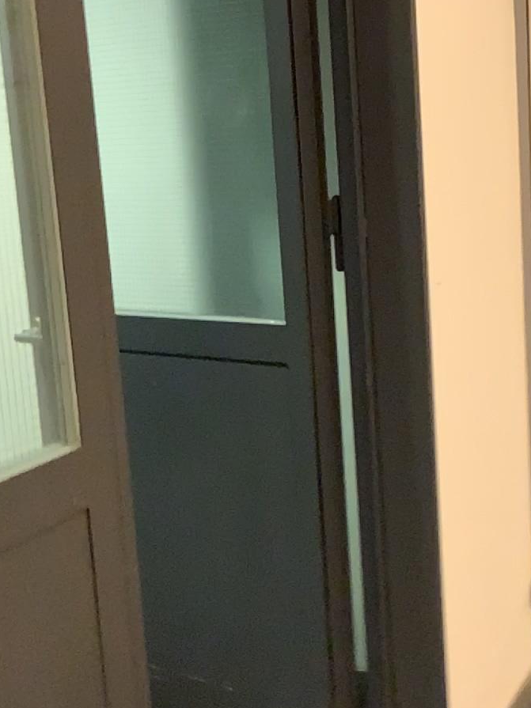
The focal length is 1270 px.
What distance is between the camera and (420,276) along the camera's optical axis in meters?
2.41

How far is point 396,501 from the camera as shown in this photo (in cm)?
247

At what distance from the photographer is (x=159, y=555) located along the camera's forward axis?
9.28 ft

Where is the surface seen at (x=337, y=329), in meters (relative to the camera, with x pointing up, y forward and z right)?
(0.05, 2.47, 0.14)

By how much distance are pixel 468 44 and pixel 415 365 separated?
0.73m

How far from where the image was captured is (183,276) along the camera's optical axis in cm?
268

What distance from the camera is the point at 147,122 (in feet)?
8.80

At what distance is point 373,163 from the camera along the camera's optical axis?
236cm

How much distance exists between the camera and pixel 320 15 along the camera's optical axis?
7.71 ft

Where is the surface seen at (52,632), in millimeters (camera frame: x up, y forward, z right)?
(-343, 1593, -260)

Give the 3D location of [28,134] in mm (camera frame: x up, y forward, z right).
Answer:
(262, 1543, -280)

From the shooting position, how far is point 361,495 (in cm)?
249

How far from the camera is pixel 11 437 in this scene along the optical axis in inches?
60.2
